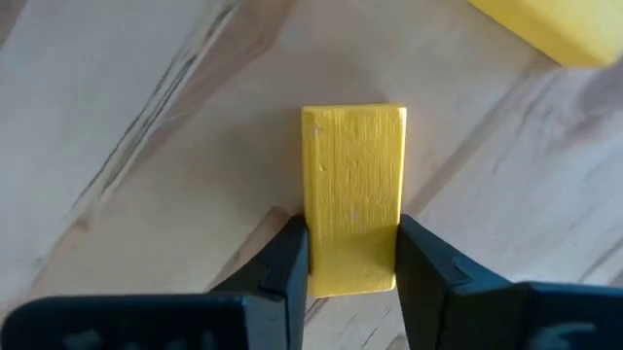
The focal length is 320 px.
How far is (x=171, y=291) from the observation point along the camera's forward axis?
0.360ft

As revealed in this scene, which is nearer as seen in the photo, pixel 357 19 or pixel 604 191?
pixel 357 19

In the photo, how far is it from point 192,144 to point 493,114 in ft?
0.313

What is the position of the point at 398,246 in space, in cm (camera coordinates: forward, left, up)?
(9.2, -2.4, -2.1)

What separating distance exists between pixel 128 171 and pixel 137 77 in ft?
0.093

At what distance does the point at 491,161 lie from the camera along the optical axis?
0.349ft

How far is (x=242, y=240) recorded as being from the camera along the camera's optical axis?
106mm

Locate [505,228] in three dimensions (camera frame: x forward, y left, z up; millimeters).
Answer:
(115, -69, -19)

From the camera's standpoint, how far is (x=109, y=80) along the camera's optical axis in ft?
0.288

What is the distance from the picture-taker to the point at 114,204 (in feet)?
0.324

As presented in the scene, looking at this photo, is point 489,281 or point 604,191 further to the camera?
point 604,191

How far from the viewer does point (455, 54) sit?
0.095 m

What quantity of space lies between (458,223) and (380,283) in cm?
3.7

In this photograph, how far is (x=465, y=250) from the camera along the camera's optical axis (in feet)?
0.381

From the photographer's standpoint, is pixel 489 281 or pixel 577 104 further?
pixel 577 104

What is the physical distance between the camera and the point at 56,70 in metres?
0.086

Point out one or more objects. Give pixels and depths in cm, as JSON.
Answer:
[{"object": "tabletop", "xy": [118, 146], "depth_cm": 9.4}, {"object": "yellow block", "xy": [353, 198], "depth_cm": 9.3}]

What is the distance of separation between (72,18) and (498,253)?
0.155 m
